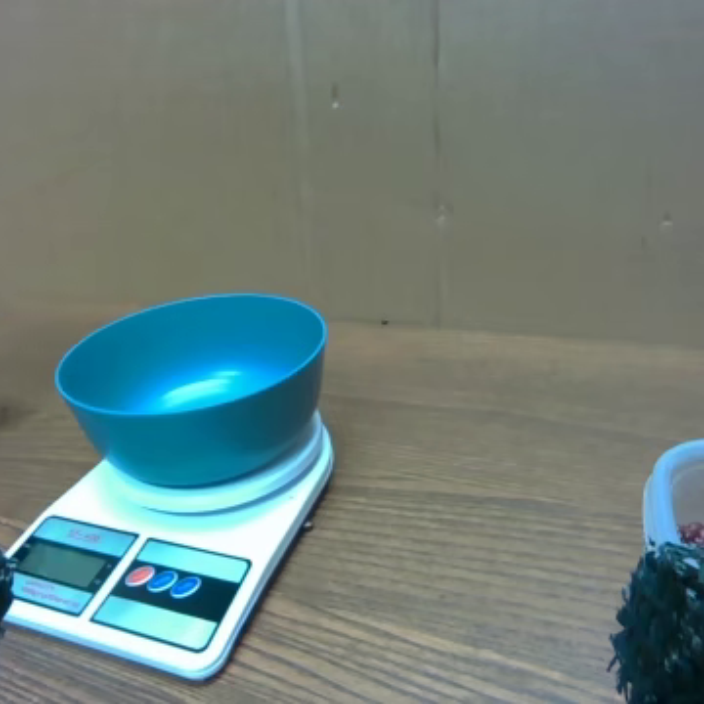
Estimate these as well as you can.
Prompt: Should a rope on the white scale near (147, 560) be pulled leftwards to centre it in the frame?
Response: No

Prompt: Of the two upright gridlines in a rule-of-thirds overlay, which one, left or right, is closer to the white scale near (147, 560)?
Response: Left

